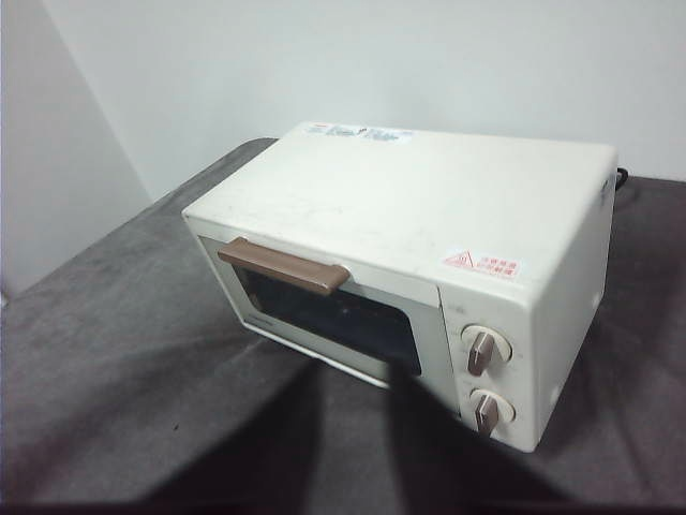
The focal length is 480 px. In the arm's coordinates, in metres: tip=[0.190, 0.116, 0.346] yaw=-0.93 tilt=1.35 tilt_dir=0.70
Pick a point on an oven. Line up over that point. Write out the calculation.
Oven: at (429, 214)
Spot straight below the gripper: below the picture
Gap right in the picture ≈ 0.035 m
Gap up in the picture ≈ 0.259 m
Picture right, in the arm's axes = (cos(yaw), sin(yaw)) = (cos(-0.93), sin(-0.93)) = (0.598, -0.802)
Picture up, in the arm's axes = (-sin(yaw), cos(yaw)) = (0.802, 0.598)
Move = gap right * picture right + gap up * picture up = 0.035 * (0.598, -0.802) + 0.259 * (0.802, 0.598) = (0.229, 0.127) m
Goal = tip + move = (0.190, 0.116) + (0.229, 0.127) = (0.419, 0.243) m
Length of the move = sqrt(0.229^2 + 0.127^2) = 0.262 m
Lined up to begin with (within 0.02 m)? 0.262 >= 0.02, so no
